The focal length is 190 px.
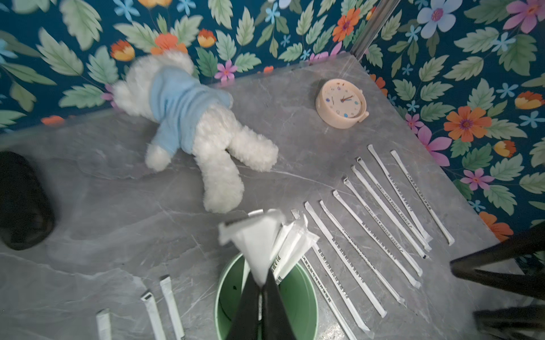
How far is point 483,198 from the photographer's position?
1.704ft

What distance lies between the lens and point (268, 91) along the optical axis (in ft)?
1.646

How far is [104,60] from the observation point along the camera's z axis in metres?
0.339

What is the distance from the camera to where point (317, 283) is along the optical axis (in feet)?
1.135

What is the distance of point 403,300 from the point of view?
36.4cm

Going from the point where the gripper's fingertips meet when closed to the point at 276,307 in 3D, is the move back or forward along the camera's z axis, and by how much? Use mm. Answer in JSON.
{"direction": "back", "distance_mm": 27}

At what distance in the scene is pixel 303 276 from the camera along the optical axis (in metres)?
0.205

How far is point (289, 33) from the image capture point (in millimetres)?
477

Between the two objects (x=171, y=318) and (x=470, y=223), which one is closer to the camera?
(x=171, y=318)

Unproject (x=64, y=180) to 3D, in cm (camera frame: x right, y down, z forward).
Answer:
(-34.9, 1.4, 33.3)

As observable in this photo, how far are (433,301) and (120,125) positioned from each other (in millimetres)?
710

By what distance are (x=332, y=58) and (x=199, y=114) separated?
1.663ft

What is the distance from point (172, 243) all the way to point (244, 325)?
314mm

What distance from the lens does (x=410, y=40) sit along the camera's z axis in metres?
0.540

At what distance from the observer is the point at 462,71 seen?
0.472 metres

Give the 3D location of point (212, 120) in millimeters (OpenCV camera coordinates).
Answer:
(-84, -78, 312)

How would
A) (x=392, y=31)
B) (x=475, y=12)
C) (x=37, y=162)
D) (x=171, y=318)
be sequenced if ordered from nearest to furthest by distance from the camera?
1. (x=171, y=318)
2. (x=37, y=162)
3. (x=475, y=12)
4. (x=392, y=31)

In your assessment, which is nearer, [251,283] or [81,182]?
[251,283]

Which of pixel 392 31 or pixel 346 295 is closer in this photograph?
pixel 346 295

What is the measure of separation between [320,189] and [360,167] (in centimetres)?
12.9

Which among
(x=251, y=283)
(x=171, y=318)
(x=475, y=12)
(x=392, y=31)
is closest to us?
(x=251, y=283)

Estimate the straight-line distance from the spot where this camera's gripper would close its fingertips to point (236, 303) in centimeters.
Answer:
26.3

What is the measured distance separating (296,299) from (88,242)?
1.092 feet

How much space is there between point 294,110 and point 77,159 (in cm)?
46.3

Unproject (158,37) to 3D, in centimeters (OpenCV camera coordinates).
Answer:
(-19.3, -23.1, 35.0)

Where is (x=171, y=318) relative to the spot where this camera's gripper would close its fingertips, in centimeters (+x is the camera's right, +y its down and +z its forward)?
(-13.9, 16.0, 19.4)

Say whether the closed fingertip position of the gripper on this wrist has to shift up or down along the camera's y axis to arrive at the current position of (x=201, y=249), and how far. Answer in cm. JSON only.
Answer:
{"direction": "down", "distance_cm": 7.8}
